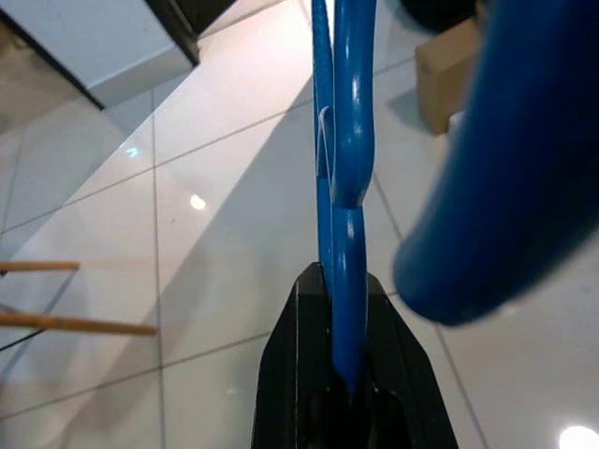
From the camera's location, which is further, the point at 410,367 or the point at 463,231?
the point at 463,231

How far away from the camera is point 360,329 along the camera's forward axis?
67 mm

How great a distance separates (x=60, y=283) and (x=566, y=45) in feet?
3.943

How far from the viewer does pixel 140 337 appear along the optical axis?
2.881 feet

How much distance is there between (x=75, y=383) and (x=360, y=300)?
41.37 inches

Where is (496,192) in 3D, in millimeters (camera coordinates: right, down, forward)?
(48, -6, 94)

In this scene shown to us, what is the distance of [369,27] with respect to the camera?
69mm

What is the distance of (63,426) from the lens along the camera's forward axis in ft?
2.773

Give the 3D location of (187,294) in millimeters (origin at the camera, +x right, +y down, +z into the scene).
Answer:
(-274, 182, 889)

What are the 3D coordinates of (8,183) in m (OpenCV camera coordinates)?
(-1.005, -0.112, 1.271)

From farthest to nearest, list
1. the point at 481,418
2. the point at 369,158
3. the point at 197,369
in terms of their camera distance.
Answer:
the point at 197,369, the point at 481,418, the point at 369,158

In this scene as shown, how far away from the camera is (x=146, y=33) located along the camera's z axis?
3.691ft

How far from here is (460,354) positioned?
660mm

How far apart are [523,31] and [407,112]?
34.34 inches

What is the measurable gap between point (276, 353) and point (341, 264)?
0.89 inches

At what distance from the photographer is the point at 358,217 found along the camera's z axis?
6.8 cm

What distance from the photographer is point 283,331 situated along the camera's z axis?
0.076m

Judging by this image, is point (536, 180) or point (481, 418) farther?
point (481, 418)

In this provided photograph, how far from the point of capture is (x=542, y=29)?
3.12 inches

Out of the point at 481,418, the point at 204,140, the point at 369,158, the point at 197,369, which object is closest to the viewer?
the point at 369,158

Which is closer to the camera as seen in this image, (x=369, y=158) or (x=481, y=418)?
(x=369, y=158)

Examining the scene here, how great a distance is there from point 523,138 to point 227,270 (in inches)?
33.05

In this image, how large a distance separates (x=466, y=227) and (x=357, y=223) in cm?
4.8
